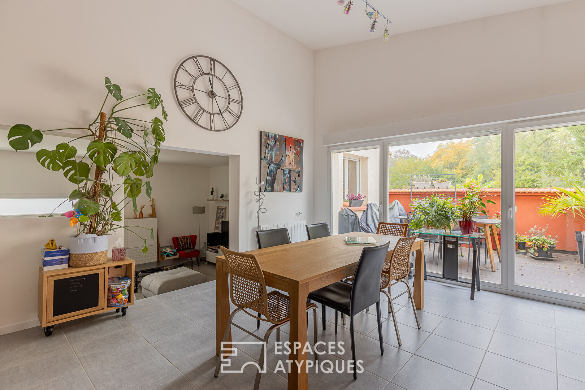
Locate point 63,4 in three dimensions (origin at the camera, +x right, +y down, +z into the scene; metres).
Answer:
(-2.07, -1.72, 2.51)

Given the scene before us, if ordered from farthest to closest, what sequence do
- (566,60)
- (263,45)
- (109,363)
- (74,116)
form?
1. (263,45)
2. (566,60)
3. (74,116)
4. (109,363)

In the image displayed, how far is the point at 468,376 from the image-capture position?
191 centimetres

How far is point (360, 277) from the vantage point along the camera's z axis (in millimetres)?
1922

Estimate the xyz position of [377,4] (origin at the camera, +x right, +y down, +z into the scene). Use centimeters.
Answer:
(109, -244, 356)

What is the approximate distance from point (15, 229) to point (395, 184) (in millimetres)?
4564

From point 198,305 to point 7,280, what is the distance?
1.66 meters

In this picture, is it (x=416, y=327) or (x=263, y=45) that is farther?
(x=263, y=45)

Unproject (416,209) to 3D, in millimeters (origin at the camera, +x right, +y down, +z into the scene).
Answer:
(1850, 224, 4152)

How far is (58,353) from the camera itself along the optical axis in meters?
2.15

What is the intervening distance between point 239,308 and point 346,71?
4298mm

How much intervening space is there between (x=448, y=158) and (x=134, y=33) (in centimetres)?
419

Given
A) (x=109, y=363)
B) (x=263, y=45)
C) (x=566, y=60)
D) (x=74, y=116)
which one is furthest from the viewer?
(x=263, y=45)

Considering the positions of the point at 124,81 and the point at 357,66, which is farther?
the point at 357,66

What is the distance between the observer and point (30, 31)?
7.77ft

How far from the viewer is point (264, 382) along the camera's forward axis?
1862mm

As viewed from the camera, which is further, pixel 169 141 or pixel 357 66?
pixel 357 66

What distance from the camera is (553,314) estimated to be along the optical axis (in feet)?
9.62

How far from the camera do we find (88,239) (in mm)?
2531

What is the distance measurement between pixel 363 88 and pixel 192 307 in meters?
4.08

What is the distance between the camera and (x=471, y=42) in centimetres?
366

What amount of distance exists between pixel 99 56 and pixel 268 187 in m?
2.54

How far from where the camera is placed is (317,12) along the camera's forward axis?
12.8 ft
